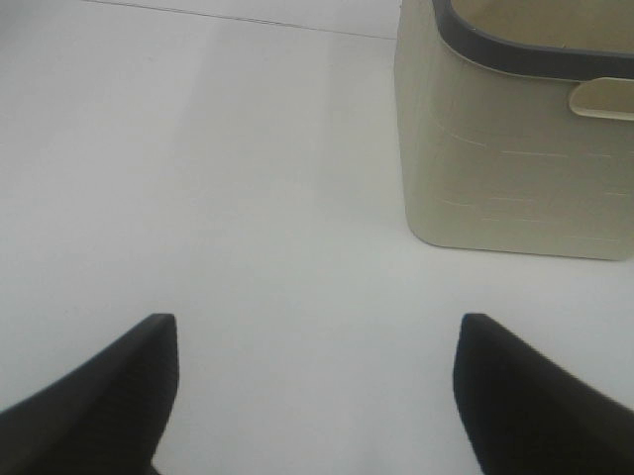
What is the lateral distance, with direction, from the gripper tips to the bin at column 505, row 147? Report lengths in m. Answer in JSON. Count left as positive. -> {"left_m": -0.137}
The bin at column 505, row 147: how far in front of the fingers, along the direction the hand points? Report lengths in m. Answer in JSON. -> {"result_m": 0.241}
